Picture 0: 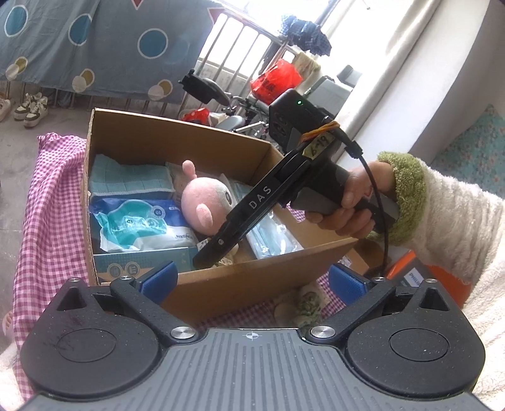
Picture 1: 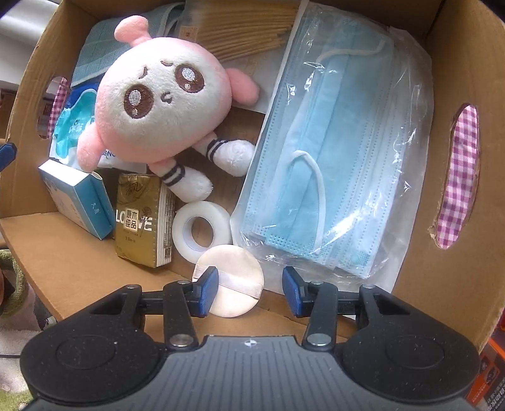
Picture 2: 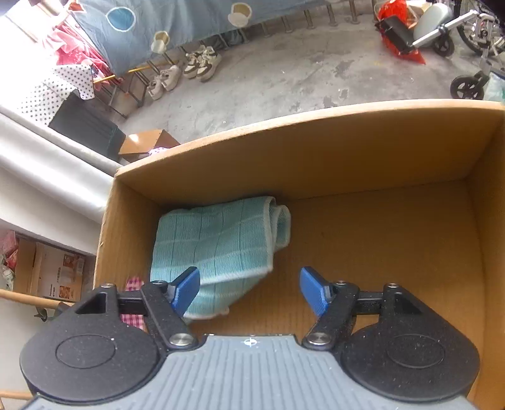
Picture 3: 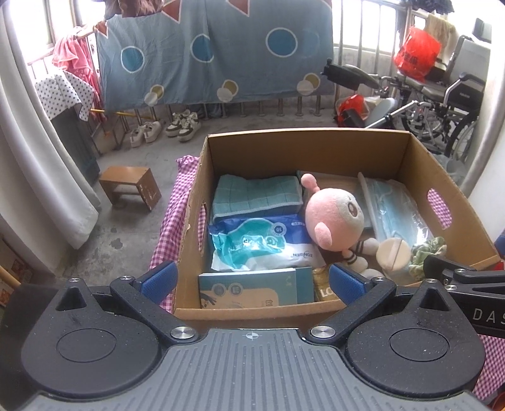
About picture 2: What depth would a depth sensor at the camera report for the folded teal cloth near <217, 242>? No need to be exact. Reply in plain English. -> The camera depth at the folded teal cloth near <217, 242> is 0.2 m.
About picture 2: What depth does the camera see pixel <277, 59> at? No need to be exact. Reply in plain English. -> From the lens, pixel <277, 59> is about 1.1 m away.
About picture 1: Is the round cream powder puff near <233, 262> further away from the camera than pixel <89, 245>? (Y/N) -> N
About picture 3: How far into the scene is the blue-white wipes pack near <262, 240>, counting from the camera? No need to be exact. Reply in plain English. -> In camera coordinates, the blue-white wipes pack near <262, 240> has a depth of 0.3 m.
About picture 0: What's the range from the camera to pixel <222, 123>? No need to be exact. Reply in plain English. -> The range from the camera to pixel <222, 123> is 1.2 m.
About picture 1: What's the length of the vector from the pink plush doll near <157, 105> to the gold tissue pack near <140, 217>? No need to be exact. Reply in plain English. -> The actual distance between the pink plush doll near <157, 105> and the gold tissue pack near <140, 217> is close to 0.1 m.
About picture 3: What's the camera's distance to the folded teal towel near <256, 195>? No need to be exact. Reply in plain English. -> From the lens, the folded teal towel near <256, 195> is about 0.4 m away.
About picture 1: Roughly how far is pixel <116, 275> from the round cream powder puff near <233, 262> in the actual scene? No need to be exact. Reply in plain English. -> As the crow flies, pixel <116, 275> to the round cream powder puff near <233, 262> is 0.1 m.
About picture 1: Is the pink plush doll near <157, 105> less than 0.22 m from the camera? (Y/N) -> Y
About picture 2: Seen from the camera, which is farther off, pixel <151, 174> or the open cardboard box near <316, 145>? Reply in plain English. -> Of pixel <151, 174> and the open cardboard box near <316, 145>, the one farther from the camera is pixel <151, 174>.
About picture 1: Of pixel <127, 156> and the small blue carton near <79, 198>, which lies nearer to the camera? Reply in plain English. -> Between pixel <127, 156> and the small blue carton near <79, 198>, the one that comes first in depth is pixel <127, 156>.
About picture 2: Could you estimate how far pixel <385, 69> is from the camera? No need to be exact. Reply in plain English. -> The distance from the camera to pixel <385, 69> is 0.8 m.
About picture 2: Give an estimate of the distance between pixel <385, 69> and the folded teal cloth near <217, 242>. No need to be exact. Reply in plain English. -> Pixel <385, 69> and the folded teal cloth near <217, 242> are 1.1 m apart.
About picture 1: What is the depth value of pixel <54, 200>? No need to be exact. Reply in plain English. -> The estimated depth of pixel <54, 200> from the camera is 0.2 m.
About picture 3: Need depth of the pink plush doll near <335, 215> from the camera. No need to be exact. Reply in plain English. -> The camera sees the pink plush doll near <335, 215> at a depth of 0.3 m.
